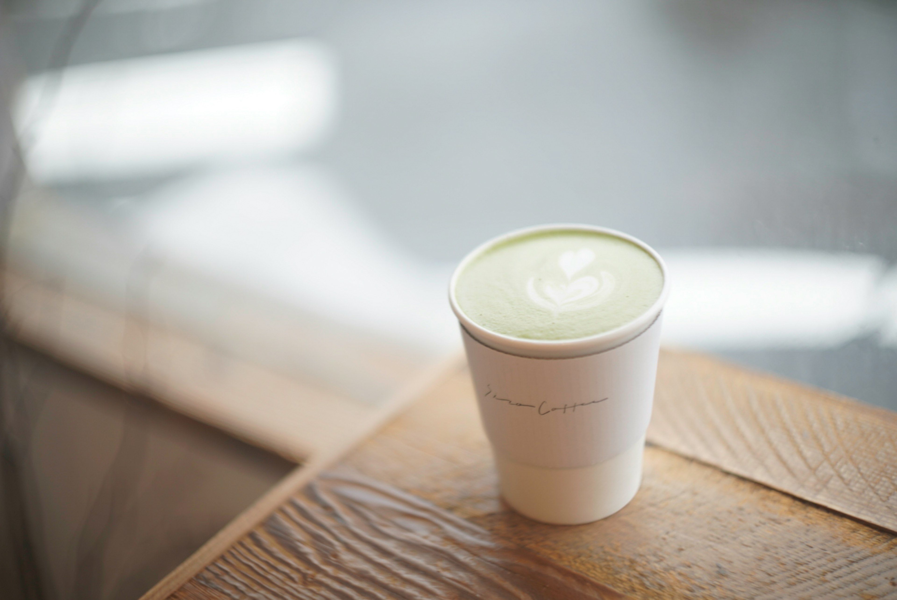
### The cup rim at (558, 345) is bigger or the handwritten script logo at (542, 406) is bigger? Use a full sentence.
When sizing up the cup rim at (558, 345) and the handwritten script logo at (542, 406), the larger one is the cup rim.

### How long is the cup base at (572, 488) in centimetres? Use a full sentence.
The physical length of the cup base at (572, 488) comes to roughly 6.2 centimetres.

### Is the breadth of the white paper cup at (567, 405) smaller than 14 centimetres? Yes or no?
Yes

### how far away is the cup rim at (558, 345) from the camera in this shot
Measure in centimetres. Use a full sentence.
The estimated depth of the cup rim at (558, 345) from the camera is 34.8 centimetres.

